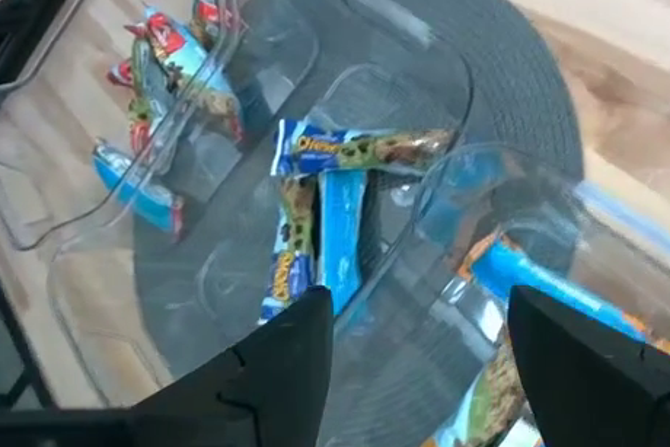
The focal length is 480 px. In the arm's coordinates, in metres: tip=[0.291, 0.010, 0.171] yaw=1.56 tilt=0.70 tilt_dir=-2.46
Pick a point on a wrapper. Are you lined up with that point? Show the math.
Wrapper: at (293, 249)
Where the gripper would land if it went straight down: (556, 309)
Gap right in the image ≈ -0.160 m
Gap up in the image ≈ 0.038 m
Image right, in the arm's axes = (cos(yaw), sin(yaw)) = (cos(1.56), sin(1.56)) = (0.011, 1.000)
Image up, in the arm's axes = (-sin(yaw), cos(yaw)) = (-1.000, 0.011)
Move = gap right · image right + gap up · image up = -0.160 · (0.011, 1.000) + 0.038 · (-1.000, 0.011) = (-0.040, -0.160) m
New position = tip + move = (0.291, 0.010) + (-0.040, -0.160) = (0.251, -0.150) m
Length of the move = √((-0.040)² + (-0.160)²) = 0.165 m
Lined up (within 0.02 m)? 0.165 ≥ 0.02, so no
